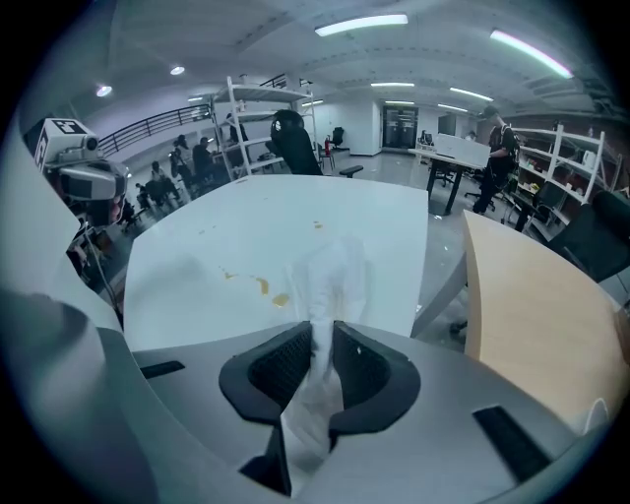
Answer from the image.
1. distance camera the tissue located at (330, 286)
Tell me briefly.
Approximately 122mm.
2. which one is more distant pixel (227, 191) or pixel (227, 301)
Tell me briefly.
pixel (227, 191)
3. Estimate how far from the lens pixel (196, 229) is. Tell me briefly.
282mm.
